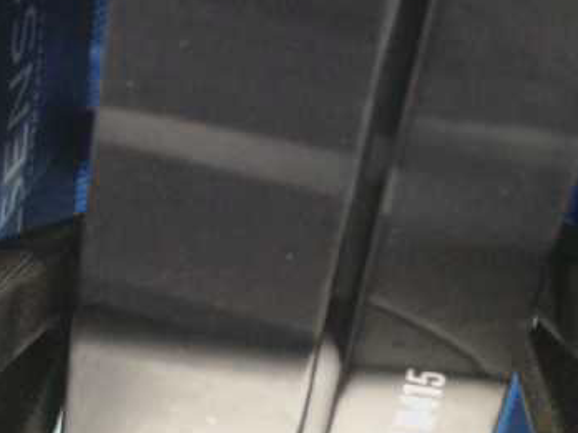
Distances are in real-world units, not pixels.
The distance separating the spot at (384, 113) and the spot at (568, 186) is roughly 0.022 meters.
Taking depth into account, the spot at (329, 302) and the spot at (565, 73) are 0.039 meters apart.
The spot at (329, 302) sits 0.128 meters from the camera.
